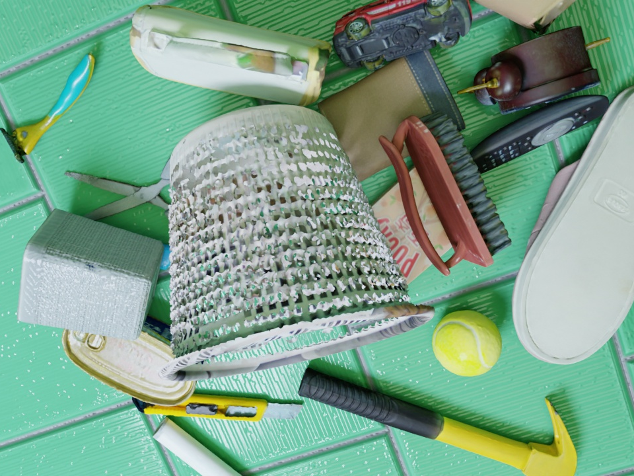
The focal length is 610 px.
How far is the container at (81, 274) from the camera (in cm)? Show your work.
Opposite edges: (22, 256), (152, 295)
Real span across the line of sight ≈ 13.3 cm
Apparent span = √((152 - 22)² + (295 - 256)²) = 136 px
Depth = focal length × real span / apparent span = 610 × 13.3 / 136 = 59.7 cm
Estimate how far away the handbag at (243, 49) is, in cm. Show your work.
Opposite edges: (130, 33), (324, 77)
Real span across the line of sight ≈ 16.6 cm
Apparent span = √((324 - 130)² + (77 - 33)²) = 199 px
Depth = focal length × real span / apparent span = 610 × 16.6 / 199 = 50.9 cm
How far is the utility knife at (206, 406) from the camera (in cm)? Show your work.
Opposite edges: (132, 401), (298, 413)
Real span across the line of sight ≈ 18.4 cm
Apparent span = √((298 - 132)² + (413 - 401)²) = 166 px
Depth = focal length × real span / apparent span = 610 × 18.4 / 166 = 67.6 cm
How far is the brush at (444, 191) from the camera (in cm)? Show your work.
Opposite edges: (411, 116), (482, 266)
Real span across the line of sight ≈ 14.8 cm
Apparent span = √((482 - 411)² + (266 - 116)²) = 166 px
Depth = focal length × real span / apparent span = 610 × 14.8 / 166 = 54.4 cm
